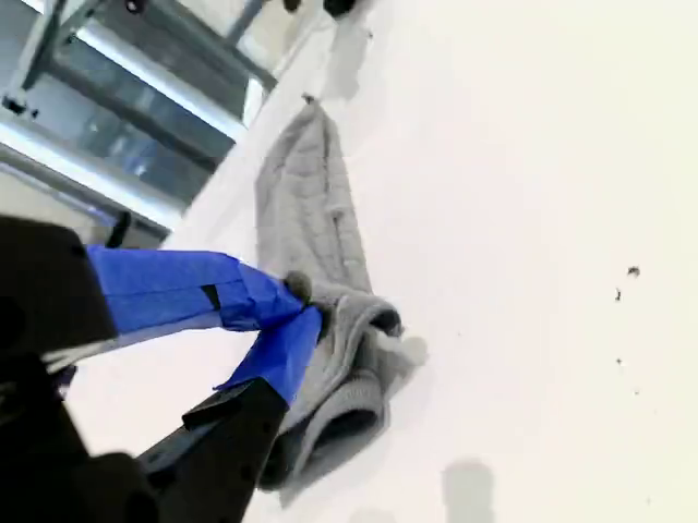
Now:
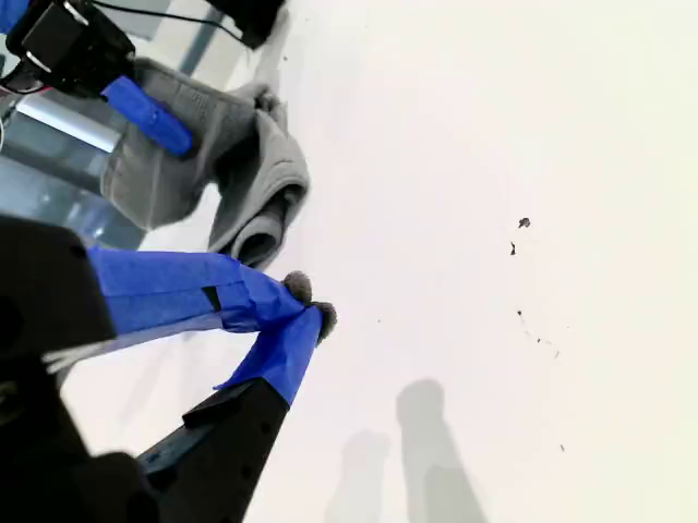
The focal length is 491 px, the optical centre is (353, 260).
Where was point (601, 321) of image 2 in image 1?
out of view
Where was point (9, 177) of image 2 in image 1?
[59, 101]
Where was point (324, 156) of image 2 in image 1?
[406, 147]
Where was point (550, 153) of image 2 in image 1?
[669, 206]
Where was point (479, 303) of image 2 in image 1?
[575, 339]
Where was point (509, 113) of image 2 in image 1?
[626, 153]
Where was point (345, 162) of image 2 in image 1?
[430, 159]
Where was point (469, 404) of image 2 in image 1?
[556, 434]
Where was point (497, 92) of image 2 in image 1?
[614, 127]
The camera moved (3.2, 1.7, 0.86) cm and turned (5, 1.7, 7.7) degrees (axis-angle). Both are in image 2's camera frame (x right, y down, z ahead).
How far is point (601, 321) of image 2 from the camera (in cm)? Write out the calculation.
Same point in image 1: out of view, so can't triangulate
Depth by eye ≈ 11.9 cm
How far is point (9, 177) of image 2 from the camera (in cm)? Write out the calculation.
Same point in image 1: (59, 101)
Lens distortion: small
With the camera's turn undone = (59, 101) rotated by (-5, -1.7, -7.7) degrees = (29, 186)
Shift in x = 29 - 9 = 20 px
Pixels from centre = 29 - 353 = -324 px
Depth = (focal length × move right - pixels from centre × move ahead) / shift = (491 × 3.2 - (-324) × 0.86) / 20 = (1571.2 - (-278.64)) / 20 = 1849.84 / 20 = 92.5 cm
